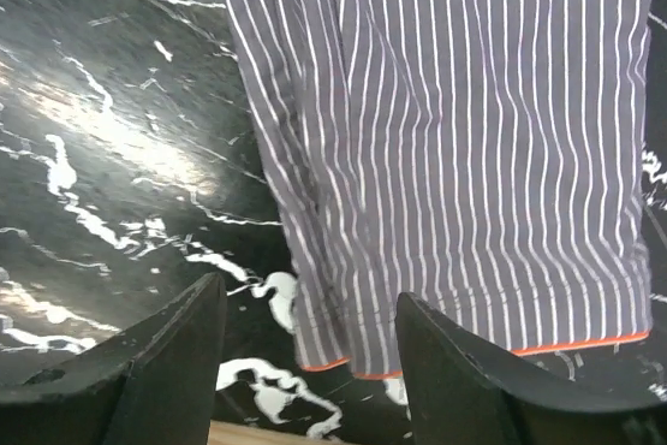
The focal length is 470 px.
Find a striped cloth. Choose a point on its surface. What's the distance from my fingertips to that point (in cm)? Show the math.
Where the fingertips would meet: pixel (305, 301), depth ≈ 14.9 cm
Striped cloth: pixel (446, 95), depth ≈ 20.0 cm
Ahead = object depth - fingertip depth = 20.0 - 14.9 = 5.1 cm
Right of the fingertips ≈ 5.9 cm
Down from the fingertips ≈ -8.1 cm
Total distance = √(ahead² + right² + down²) = √(5.1² + 5.9² + (-8.1)²) = 11.2 cm
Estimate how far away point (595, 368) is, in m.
0.235
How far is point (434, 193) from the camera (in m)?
0.198
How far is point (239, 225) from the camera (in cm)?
19.7
